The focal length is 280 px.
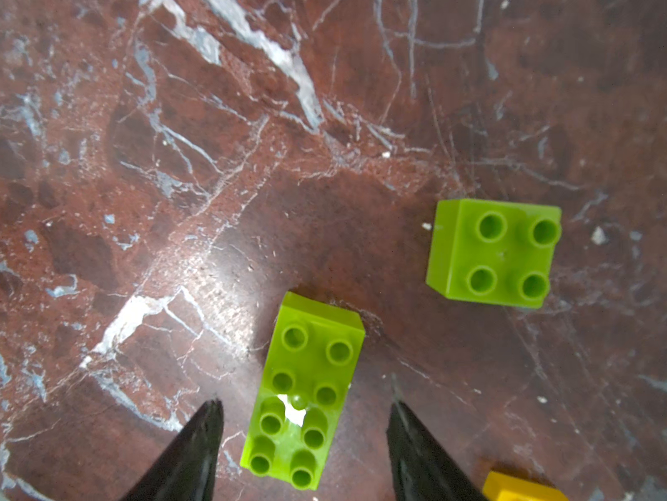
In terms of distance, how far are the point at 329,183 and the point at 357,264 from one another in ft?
0.107

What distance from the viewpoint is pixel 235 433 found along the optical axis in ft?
0.411

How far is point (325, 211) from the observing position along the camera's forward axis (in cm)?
11.4

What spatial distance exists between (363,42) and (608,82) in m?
0.089

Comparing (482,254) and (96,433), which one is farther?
(96,433)

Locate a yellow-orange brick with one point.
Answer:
(517, 487)

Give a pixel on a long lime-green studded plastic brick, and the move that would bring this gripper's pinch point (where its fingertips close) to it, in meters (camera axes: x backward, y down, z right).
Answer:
[302, 399], offset (-0.009, 0.001, -0.002)

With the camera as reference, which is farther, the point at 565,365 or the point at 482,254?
the point at 565,365

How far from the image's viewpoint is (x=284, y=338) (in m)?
0.097

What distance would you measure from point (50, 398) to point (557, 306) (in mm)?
228

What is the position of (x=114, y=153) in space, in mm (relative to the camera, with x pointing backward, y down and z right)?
(-107, -38, -91)

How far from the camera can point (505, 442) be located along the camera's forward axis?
0.428 feet

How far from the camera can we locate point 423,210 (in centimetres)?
11.6

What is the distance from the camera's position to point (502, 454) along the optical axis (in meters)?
0.131

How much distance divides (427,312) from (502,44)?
9.7 centimetres

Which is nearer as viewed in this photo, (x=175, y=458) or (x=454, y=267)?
(x=175, y=458)

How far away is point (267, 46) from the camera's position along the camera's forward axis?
0.105m

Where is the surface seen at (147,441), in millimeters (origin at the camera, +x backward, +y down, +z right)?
(-124, 85, -88)

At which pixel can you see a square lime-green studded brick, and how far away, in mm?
[491, 253], 99 mm

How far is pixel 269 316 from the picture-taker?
119 mm
